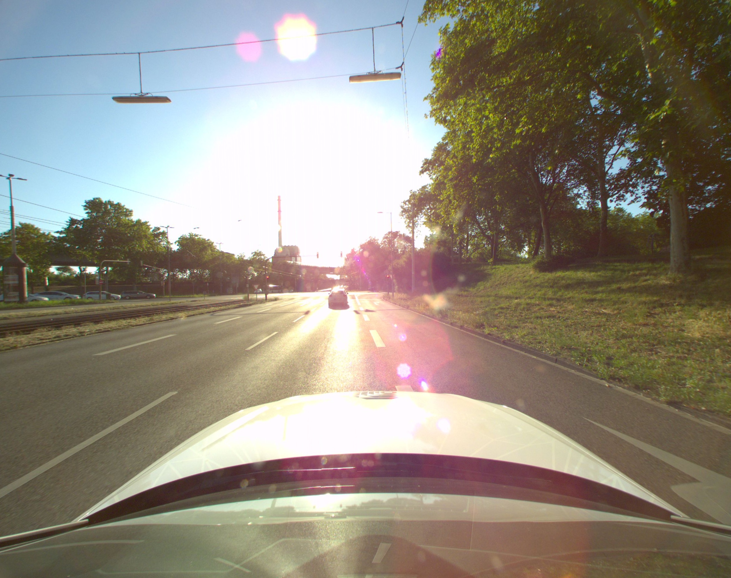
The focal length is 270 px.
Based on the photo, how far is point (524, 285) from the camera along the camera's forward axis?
1761 cm

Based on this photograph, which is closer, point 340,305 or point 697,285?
point 697,285

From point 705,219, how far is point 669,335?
2556 centimetres

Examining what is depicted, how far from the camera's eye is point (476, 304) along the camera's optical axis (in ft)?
54.2

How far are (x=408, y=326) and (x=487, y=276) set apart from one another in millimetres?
16906

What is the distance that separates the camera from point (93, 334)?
1013cm

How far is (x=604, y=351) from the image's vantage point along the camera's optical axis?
587 centimetres

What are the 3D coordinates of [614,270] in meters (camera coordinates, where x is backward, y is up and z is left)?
(-13.83, 0.86, -12.34)

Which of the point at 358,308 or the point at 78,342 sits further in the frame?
the point at 358,308

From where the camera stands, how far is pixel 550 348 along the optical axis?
6.45m

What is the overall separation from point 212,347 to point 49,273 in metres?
62.9

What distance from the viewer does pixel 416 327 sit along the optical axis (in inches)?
418

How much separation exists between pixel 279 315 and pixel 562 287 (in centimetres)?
1553

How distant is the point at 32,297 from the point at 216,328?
42370 mm

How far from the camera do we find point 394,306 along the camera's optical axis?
2236cm

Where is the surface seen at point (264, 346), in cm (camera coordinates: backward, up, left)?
(-730, -156, 282)

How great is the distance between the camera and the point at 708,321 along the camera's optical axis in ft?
20.8

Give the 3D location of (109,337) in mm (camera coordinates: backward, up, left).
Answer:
(-9537, -1707, 9096)

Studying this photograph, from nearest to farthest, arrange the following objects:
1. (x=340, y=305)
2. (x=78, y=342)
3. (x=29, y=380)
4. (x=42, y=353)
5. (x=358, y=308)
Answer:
1. (x=29, y=380)
2. (x=42, y=353)
3. (x=78, y=342)
4. (x=358, y=308)
5. (x=340, y=305)

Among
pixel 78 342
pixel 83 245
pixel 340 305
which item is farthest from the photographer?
pixel 83 245

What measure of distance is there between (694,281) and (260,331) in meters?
15.2

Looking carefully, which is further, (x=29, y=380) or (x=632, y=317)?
(x=632, y=317)

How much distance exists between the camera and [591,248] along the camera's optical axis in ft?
105
